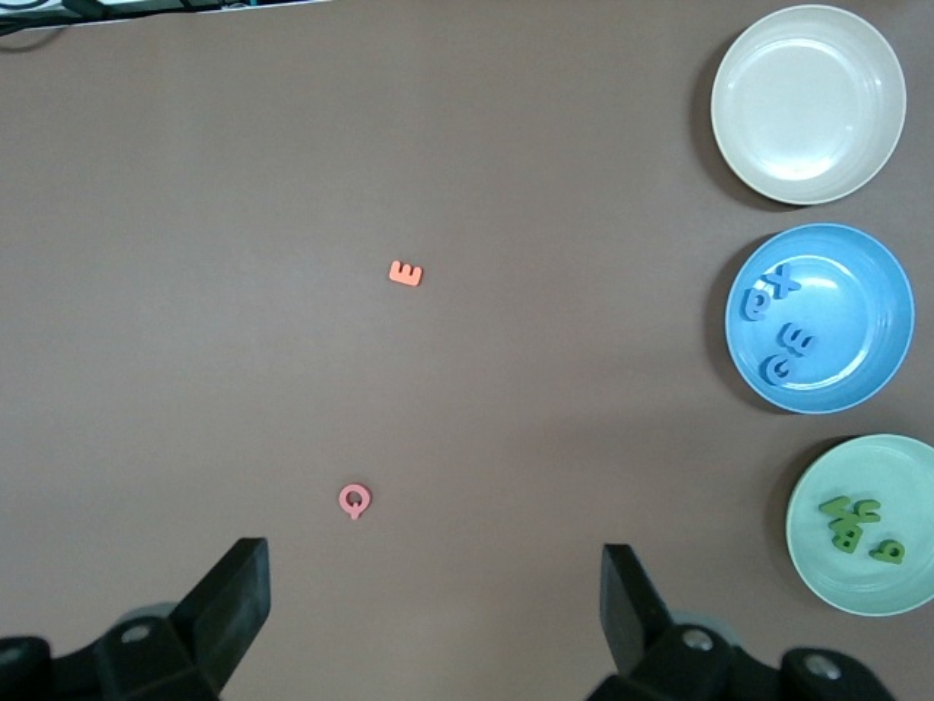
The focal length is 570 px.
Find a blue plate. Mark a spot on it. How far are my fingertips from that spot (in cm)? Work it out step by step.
Where the fingertips would meet: pixel (436, 570), depth ≈ 16.4 cm
Blue plate: pixel (819, 303), depth ≈ 60.1 cm
Forward = object depth - fingertip depth = 60.1 - 16.4 = 43.7 cm
Right of the fingertips ≈ 38.3 cm
Down from the fingertips ≈ -12.0 cm
Straight-line distance = sqrt(forward^2 + right^2 + down^2) = sqrt(43.7^2 + 38.3^2 + (-12.0)^2) = 59.3 cm
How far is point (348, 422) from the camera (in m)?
0.61
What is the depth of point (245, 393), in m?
0.61
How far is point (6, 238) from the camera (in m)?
0.60
